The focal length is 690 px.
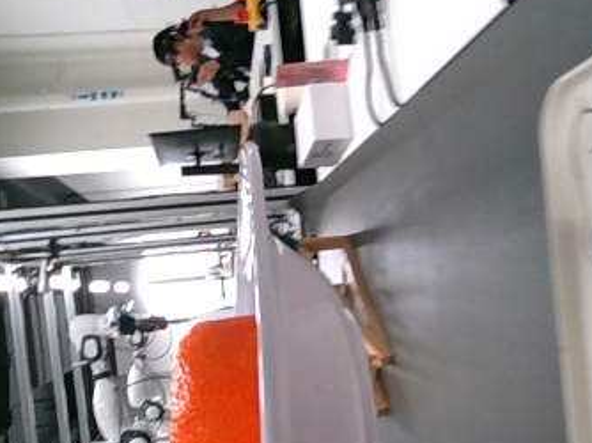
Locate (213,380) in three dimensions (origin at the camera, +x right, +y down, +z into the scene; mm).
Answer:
(-25, 48, 203)

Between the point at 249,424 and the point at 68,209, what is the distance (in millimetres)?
1309

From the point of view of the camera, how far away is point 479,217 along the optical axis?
1.891ft

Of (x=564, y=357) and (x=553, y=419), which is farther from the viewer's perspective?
(x=553, y=419)

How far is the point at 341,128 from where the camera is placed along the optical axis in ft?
3.684

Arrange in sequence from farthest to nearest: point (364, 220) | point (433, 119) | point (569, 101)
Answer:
point (364, 220)
point (433, 119)
point (569, 101)

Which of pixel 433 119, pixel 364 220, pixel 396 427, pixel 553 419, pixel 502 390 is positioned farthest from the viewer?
pixel 364 220

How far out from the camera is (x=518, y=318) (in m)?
0.509

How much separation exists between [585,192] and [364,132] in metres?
0.644

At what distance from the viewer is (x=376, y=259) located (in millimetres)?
961

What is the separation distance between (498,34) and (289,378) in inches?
16.37

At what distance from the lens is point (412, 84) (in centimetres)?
77.3

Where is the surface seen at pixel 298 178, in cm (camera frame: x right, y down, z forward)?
(0.6, -8.8, 144.7)

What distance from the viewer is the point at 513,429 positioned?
0.530 meters

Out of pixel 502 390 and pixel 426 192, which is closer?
pixel 502 390

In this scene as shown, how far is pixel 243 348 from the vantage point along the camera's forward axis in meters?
0.209

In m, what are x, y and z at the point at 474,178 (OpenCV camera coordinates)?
(0.151, -0.036, 0.586)

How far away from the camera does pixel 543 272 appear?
1.529 ft

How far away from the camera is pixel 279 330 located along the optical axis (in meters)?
0.178

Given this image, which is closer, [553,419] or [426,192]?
[553,419]

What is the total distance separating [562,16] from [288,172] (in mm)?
1057

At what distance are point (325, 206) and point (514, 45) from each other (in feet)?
2.860

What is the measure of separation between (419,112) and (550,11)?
0.294m
